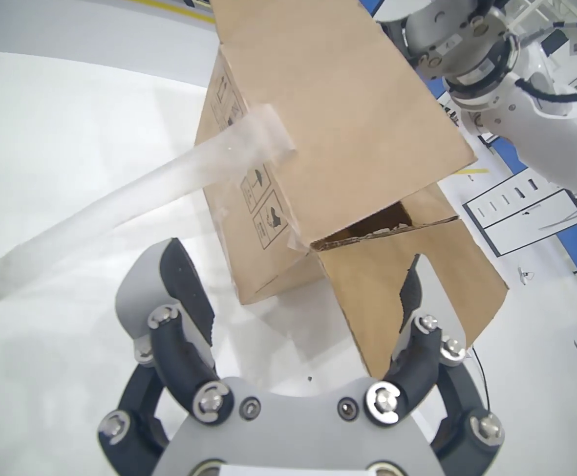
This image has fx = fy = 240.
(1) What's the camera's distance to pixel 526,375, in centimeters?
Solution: It's roughly 170.8 centimeters from the lens.
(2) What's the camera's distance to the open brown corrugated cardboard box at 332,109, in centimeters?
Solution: It's roughly 17.9 centimeters from the lens.
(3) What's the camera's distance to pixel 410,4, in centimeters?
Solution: It's roughly 224.3 centimeters from the lens.
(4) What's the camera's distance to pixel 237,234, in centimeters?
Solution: It's roughly 25.6 centimeters from the lens.
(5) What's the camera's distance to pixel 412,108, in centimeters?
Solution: It's roughly 15.8 centimeters from the lens.
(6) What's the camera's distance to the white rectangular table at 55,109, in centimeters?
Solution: It's roughly 28.9 centimeters from the lens.
